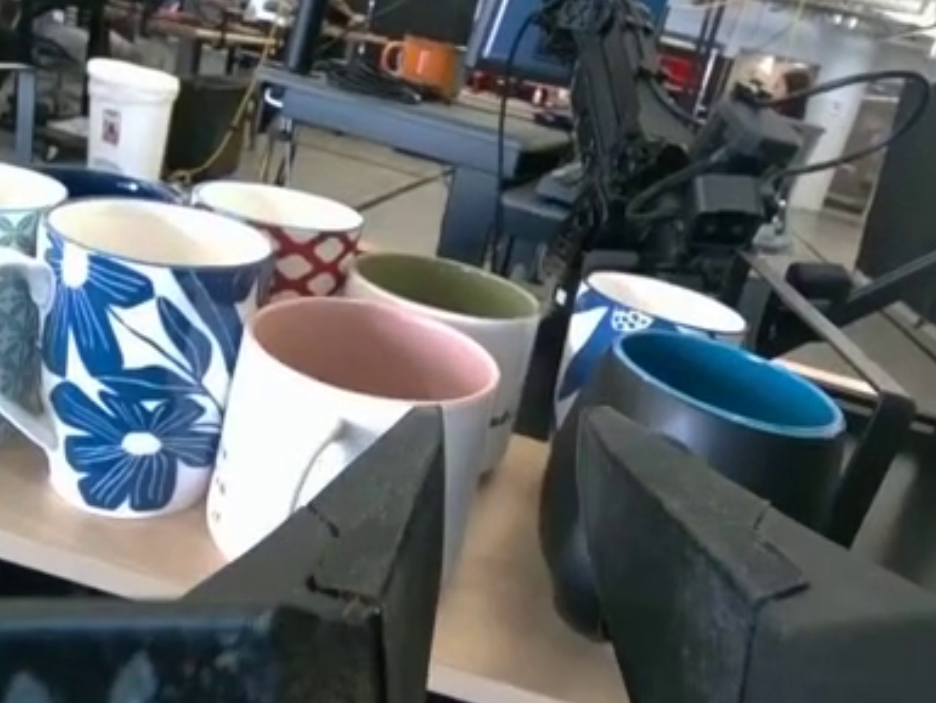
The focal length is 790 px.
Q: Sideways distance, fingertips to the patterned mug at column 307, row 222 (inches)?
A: 3 inches left.
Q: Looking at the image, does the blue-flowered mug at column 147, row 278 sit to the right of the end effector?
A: No.
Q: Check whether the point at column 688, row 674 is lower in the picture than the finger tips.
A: Yes.
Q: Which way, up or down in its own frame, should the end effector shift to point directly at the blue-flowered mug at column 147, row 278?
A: Down.
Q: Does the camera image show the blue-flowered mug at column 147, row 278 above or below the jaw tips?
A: Above.
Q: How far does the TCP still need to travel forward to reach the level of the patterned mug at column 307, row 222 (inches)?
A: 10 inches.
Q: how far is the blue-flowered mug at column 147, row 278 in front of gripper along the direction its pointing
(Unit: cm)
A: 15 centimeters.
